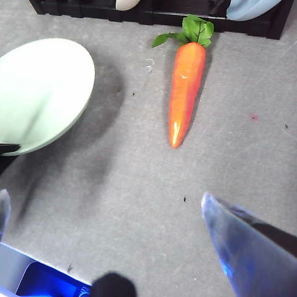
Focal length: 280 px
You point straight at the carrot at column 184, row 91 after moving 96 millimeters to the right and 9 millimeters up.
The carrot at column 184, row 91 is at a depth of 352 millimeters.
